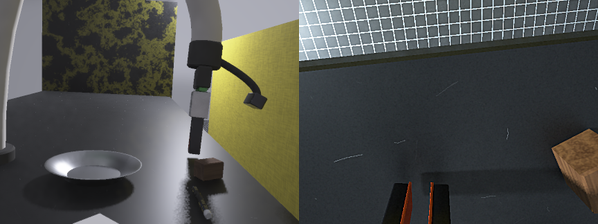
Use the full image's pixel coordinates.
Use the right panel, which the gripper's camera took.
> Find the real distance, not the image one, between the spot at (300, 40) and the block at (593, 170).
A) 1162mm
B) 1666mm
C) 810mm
C)
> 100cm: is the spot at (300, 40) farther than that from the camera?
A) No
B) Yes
A)
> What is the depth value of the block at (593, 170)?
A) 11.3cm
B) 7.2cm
A)
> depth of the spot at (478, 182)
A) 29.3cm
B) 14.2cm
B)
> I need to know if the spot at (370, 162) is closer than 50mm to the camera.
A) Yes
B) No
B)
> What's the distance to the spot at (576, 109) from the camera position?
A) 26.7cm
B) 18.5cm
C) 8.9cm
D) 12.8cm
D)
